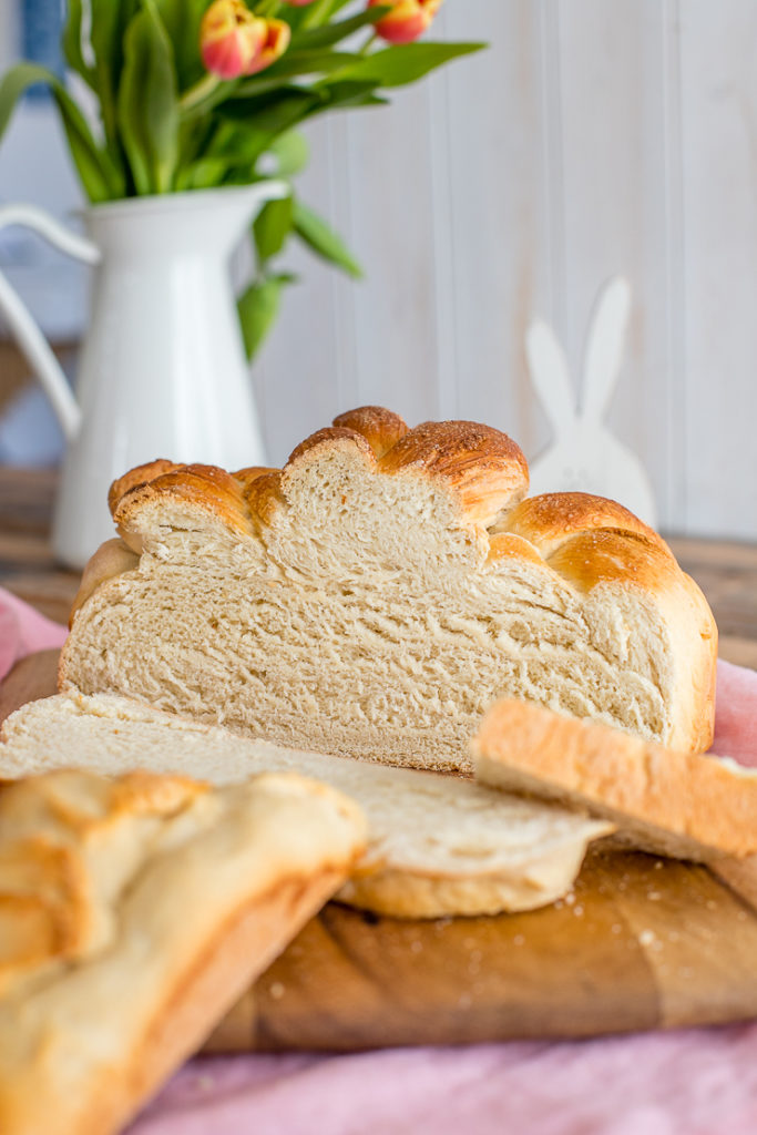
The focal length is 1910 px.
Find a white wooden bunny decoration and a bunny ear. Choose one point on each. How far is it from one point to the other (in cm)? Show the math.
White wooden bunny decoration: at (584, 423), depth ≈ 74.2 cm
Bunny ear: at (605, 346), depth ≈ 73.3 cm
Offset in the image plane ≈ 3.0 cm
Depth offset = 74.2 - 73.3 = 0.9 cm
Distance = √(offset in the image plane² + depth offset²) = √(3.0² + 0.9²) = 3.1 cm
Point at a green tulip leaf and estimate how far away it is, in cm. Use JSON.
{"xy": [403, 62], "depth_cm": 73.0}
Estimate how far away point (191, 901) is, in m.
0.434
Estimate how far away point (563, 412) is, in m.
0.743
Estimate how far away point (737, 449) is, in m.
0.858
